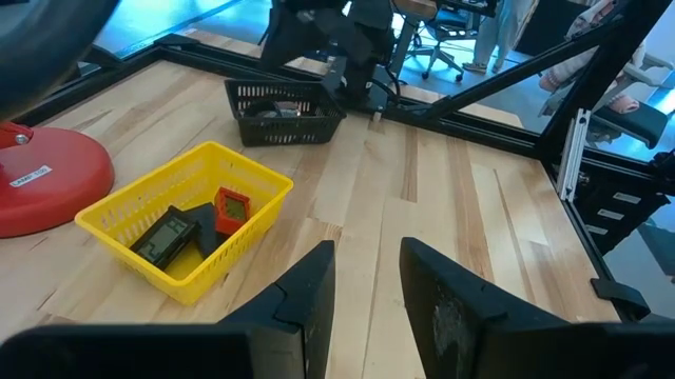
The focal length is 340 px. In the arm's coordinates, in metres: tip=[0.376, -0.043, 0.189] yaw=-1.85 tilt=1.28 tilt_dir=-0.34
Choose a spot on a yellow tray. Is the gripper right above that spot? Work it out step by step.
Yellow tray: pixel (181, 184)
Going straight down, the gripper lands: below the picture
Gap right in the picture ≈ -0.148 m
Gap up in the picture ≈ 0.210 m
Picture right, in the arm's axes = (cos(yaw), sin(yaw)) = (cos(-1.85), sin(-1.85)) = (-0.276, -0.961)
Picture up, in the arm's axes = (-sin(yaw), cos(yaw)) = (0.961, -0.276)
Move = gap right · picture right + gap up · picture up = -0.148 · (-0.276, -0.961) + 0.210 · (0.961, -0.276) = (0.243, 0.084) m
Target = tip + move = (0.376, -0.043) + (0.243, 0.084) = (0.619, 0.041) m
Length of the move = √(0.243² + 0.084²) = 0.257 m
Lined up (within 0.02 m)? 0.257 ≥ 0.02, so no
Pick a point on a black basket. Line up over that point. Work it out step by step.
Black basket: pixel (310, 127)
Going straight down, the gripper lands: below the picture
Gap right in the picture ≈ -0.025 m
Gap up in the picture ≈ 0.367 m
Picture right, in the arm's axes = (cos(yaw), sin(yaw)) = (cos(-1.85), sin(-1.85)) = (-0.276, -0.961)
Picture up, in the arm's axes = (-sin(yaw), cos(yaw)) = (0.961, -0.276)
Move = gap right · picture right + gap up · picture up = -0.025 · (-0.276, -0.961) + 0.367 · (0.961, -0.276) = (0.360, -0.077) m
Target = tip + move = (0.376, -0.043) + (0.360, -0.077) = (0.736, -0.120) m
Length of the move = √(0.360² + (-0.077)²) = 0.368 m
Lined up before moving (within 0.02 m)? 0.368 ≥ 0.02, so no
